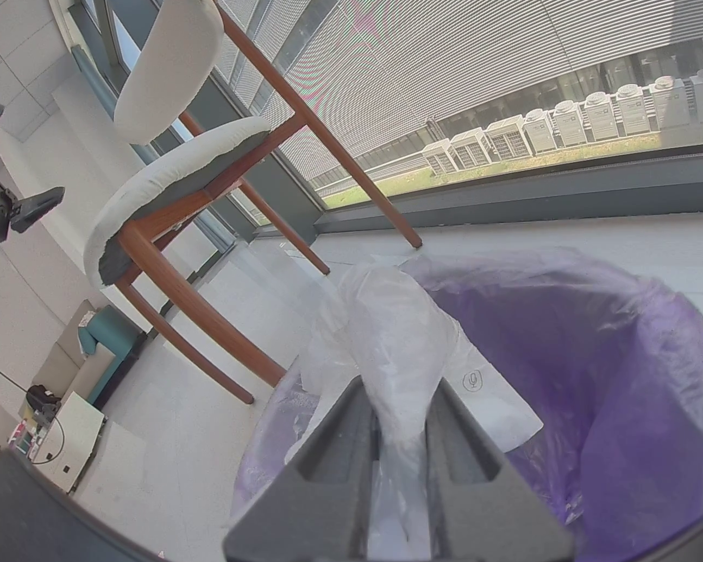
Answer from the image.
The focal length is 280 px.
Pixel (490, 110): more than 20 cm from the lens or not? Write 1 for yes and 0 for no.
1

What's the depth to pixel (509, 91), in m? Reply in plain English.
The distance between the lens and pixel (509, 91) is 0.354 m.

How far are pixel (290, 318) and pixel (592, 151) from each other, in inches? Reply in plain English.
Between pixel (290, 318) and pixel (592, 151), the distance is 33.6 in.

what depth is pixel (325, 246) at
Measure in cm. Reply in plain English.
Looking through the camera, pixel (325, 246) is about 109.0 cm away.

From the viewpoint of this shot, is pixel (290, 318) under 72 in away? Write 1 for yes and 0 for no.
1

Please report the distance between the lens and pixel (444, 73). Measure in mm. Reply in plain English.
From the lens, pixel (444, 73) is about 404 mm away.

